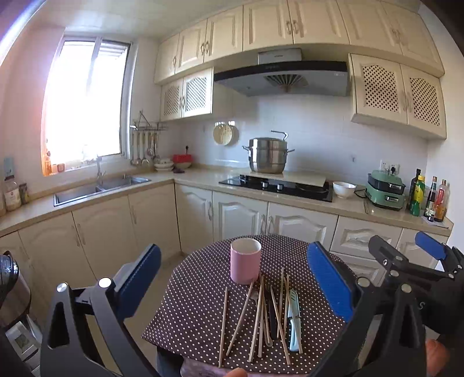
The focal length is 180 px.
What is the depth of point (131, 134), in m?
1.494
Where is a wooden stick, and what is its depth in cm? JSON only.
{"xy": [240, 320], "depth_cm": 32.3}
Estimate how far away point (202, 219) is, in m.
1.334
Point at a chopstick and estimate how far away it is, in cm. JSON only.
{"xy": [279, 325], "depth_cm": 30.2}
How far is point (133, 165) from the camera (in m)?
1.581
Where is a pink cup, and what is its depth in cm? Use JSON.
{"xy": [242, 259], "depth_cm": 42.4}
